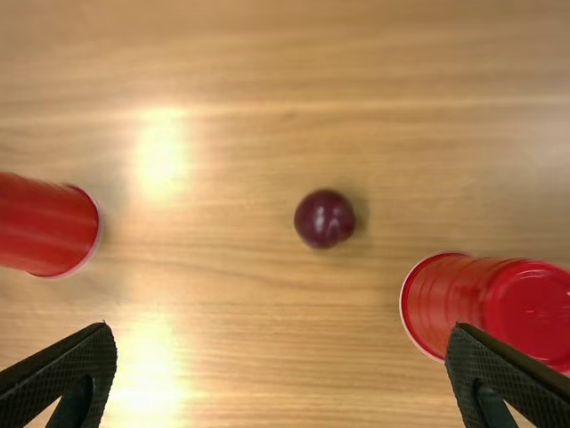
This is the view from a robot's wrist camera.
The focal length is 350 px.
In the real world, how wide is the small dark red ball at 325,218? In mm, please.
50 mm.
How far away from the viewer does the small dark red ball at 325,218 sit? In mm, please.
278 mm.
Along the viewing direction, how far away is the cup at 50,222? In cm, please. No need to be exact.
28 cm.
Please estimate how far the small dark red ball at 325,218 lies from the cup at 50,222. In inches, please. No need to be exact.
9 in.
